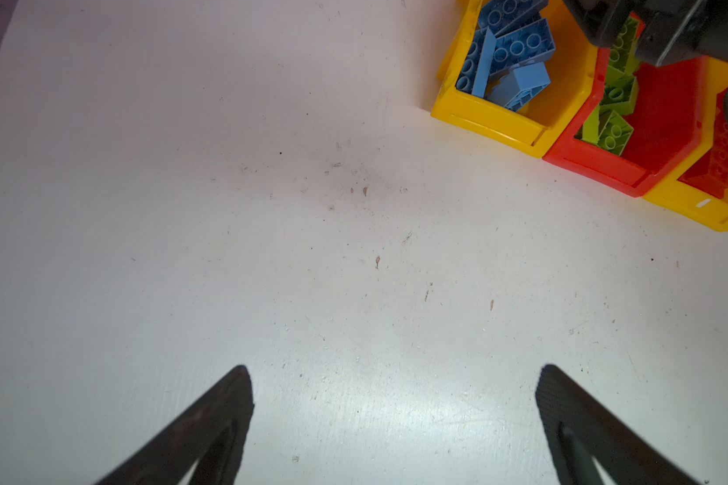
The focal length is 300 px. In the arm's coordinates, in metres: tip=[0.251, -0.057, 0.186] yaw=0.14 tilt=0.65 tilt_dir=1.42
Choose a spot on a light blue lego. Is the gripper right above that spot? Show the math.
Light blue lego: at (525, 47)
Going straight down, the gripper lands at: (348, 309)
Offset right in the picture ≈ 0.166 m
Offset up in the picture ≈ 0.236 m
Picture right, in the arm's axes = (cos(yaw), sin(yaw)) = (cos(0.14), sin(0.14)) = (0.990, 0.140)
Picture up, in the arm's axes = (-sin(yaw), cos(yaw)) = (-0.140, 0.990)
Move = offset right * picture right + offset up * picture up = 0.166 * (0.990, 0.140) + 0.236 * (-0.140, 0.990) = (0.131, 0.257) m
Goal = tip + move = (0.251, -0.057) + (0.131, 0.257) = (0.382, 0.200) m
Distance to move = sqrt(0.131^2 + 0.257^2) = 0.288 m
Lined up (within 0.02 m)? 0.288 >= 0.02, so no
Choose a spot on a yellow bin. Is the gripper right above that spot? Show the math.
Yellow bin: at (531, 129)
Going straight down, the gripper lands at: (348, 309)
Offset right in the picture ≈ 0.162 m
Offset up in the picture ≈ 0.154 m
Picture right, in the arm's axes = (cos(yaw), sin(yaw)) = (cos(0.14), sin(0.14)) = (0.990, 0.140)
Picture up, in the arm's axes = (-sin(yaw), cos(yaw)) = (-0.140, 0.990)
Move = offset right * picture right + offset up * picture up = 0.162 * (0.990, 0.140) + 0.154 * (-0.140, 0.990) = (0.139, 0.175) m
Goal = tip + move = (0.251, -0.057) + (0.139, 0.175) = (0.390, 0.118) m
Distance to move = sqrt(0.139^2 + 0.175^2) = 0.223 m
Lined up (within 0.02 m)? 0.223 >= 0.02, so no
